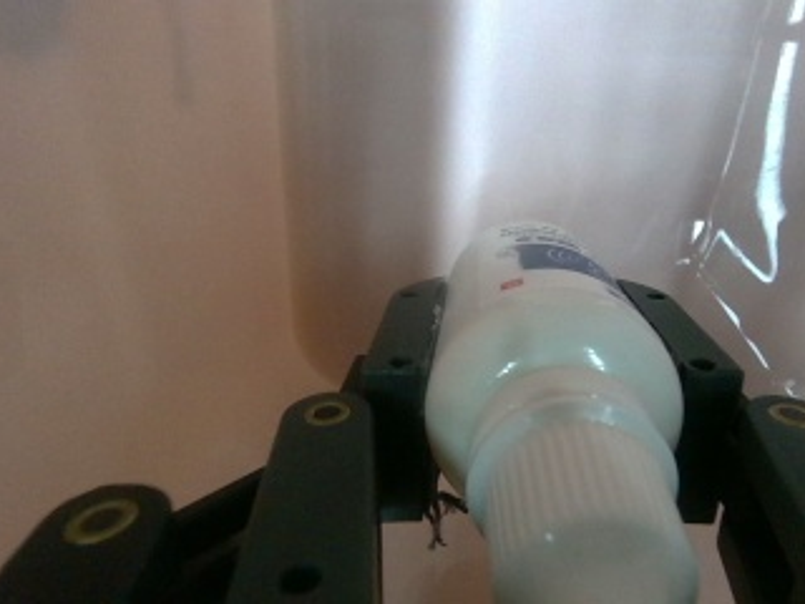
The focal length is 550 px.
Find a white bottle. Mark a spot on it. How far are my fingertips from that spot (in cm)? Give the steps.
Where the fingertips would meet: at (514, 343), depth: about 11.2 cm
White bottle: at (552, 403), depth: about 6.4 cm
Forward = object depth - fingertip depth = 6.4 - 11.2 = -4.8 cm
Right of the fingertips: about 0.1 cm
Down from the fingertips: about 0.4 cm
Total distance = sqrt(forward^2 + right^2 + down^2) = sqrt((-4.8)^2 + 0.1^2 + 0.4^2) = 4.8 cm
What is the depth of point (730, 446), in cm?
7.6
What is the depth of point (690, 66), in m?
0.11
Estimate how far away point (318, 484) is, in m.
0.06
